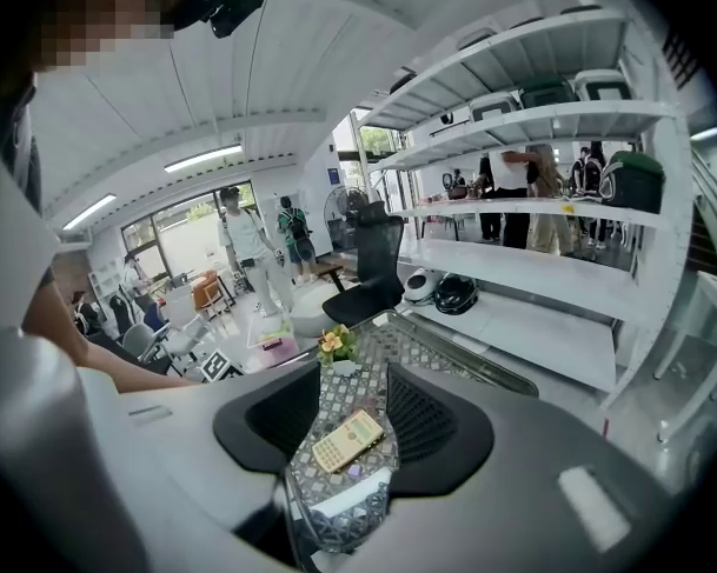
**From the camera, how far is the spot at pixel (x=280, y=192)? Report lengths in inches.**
140.3

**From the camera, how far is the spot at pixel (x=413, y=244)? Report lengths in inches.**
68.4

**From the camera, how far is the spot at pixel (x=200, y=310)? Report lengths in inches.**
81.6

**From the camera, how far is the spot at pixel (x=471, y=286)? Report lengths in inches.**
51.4

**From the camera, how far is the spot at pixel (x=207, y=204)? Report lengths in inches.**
121.1

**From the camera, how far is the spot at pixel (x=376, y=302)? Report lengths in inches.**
49.7

